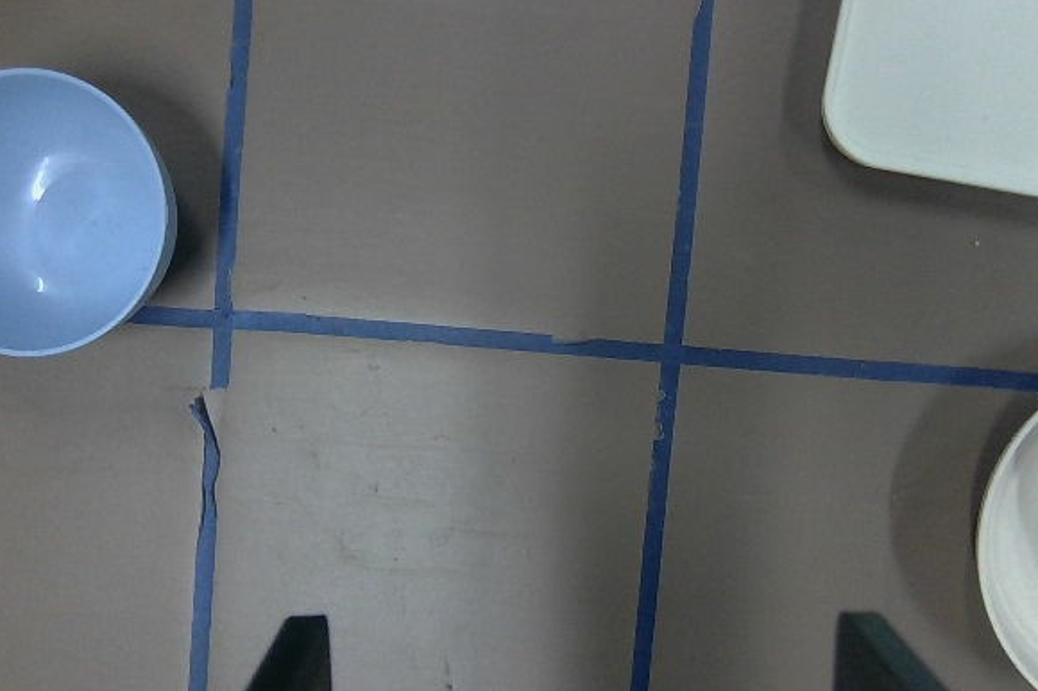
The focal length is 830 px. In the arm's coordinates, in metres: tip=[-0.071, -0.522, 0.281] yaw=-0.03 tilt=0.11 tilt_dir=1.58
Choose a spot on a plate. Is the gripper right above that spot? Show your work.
Plate: at (1026, 584)
Spot straight below the gripper: (541, 442)
Offset right in the picture ~ 0.255 m
Offset up in the picture ~ -0.079 m
Picture right, in the arm's axes = (cos(yaw), sin(yaw)) = (cos(-0.03), sin(-0.03)) = (1.000, -0.030)
Picture up, in the arm's axes = (-sin(yaw), cos(yaw)) = (0.030, 1.000)
Move = offset right * picture right + offset up * picture up = 0.255 * (1.000, -0.030) + (-0.079) * (0.030, 1.000) = (0.253, -0.087) m
Goal = tip + move = (-0.071, -0.522) + (0.253, -0.087) = (0.182, -0.609) m
Length of the move = sqrt(0.253**2 + (-0.087)**2) = 0.268 m
Lined up (within 0.02 m)? 0.268 >= 0.02, so no
